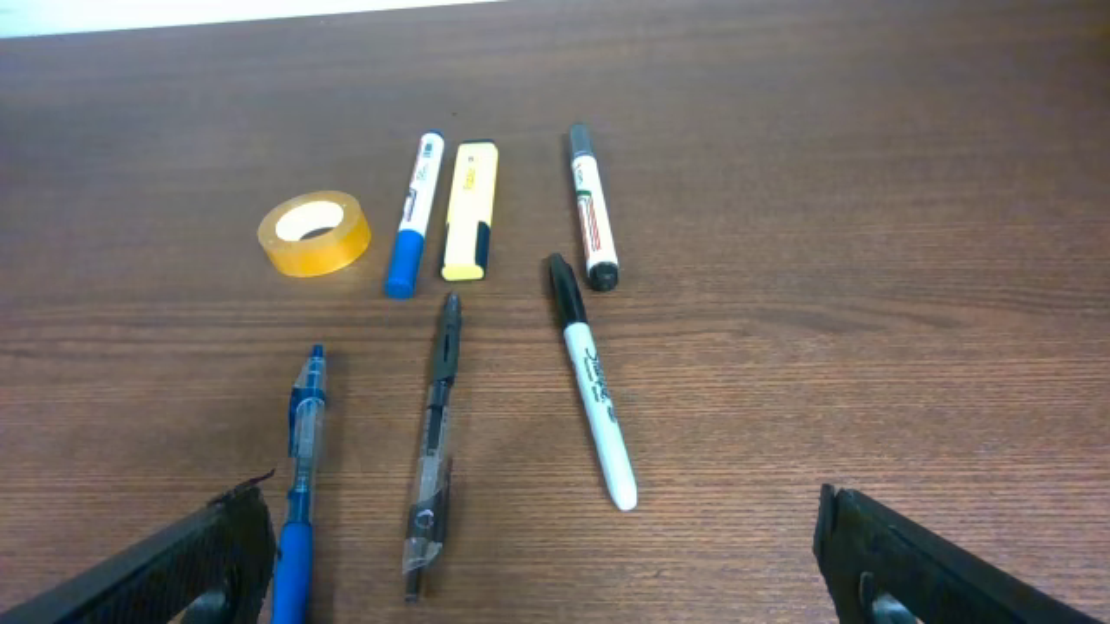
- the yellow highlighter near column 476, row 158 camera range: 34.9 cm
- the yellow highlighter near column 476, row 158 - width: 2.5 cm
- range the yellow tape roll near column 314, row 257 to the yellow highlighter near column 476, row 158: 11.4 cm
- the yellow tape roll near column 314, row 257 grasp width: 5.3 cm
